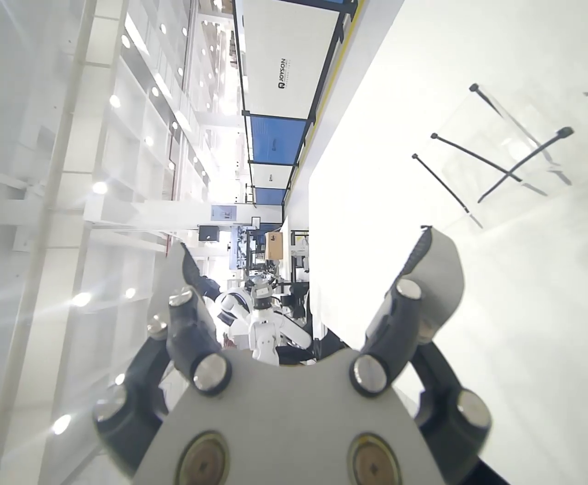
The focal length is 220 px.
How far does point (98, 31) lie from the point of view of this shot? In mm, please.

Approximately 3285mm.

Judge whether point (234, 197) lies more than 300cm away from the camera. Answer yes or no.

Yes.

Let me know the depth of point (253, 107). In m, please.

Approximately 2.867m.

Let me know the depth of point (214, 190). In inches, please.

Approximately 228.1in.

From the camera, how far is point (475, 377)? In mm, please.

Approximately 199mm.

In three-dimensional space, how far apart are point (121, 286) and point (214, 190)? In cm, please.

Approximately 315.9cm.

